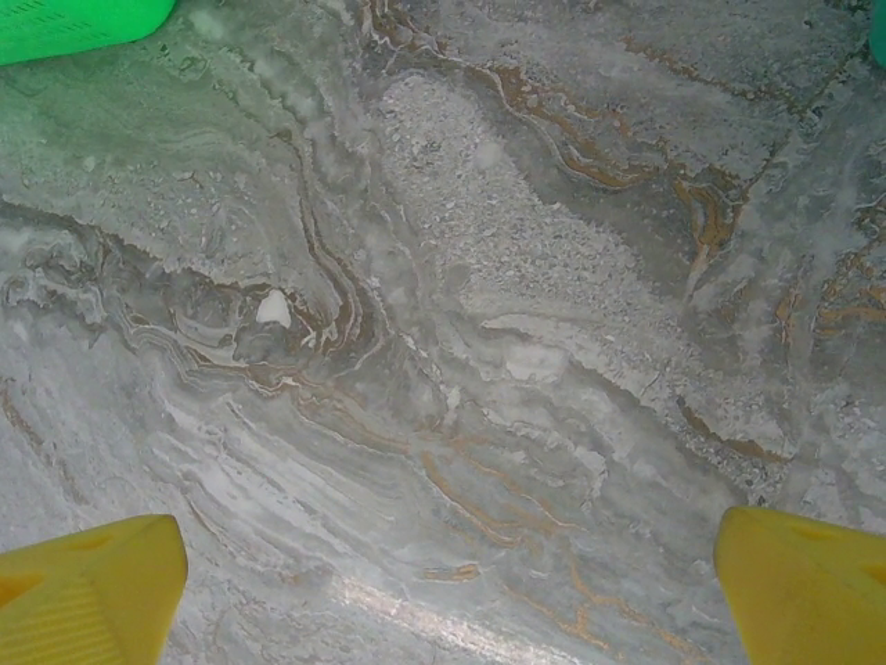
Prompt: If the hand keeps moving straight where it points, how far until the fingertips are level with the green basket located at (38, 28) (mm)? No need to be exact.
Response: The green basket located at (38, 28): 268mm.

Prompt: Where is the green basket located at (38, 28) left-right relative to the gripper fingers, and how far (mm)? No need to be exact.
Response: 223mm left.

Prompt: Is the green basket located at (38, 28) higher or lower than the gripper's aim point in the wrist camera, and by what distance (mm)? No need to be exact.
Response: It's 98mm up.

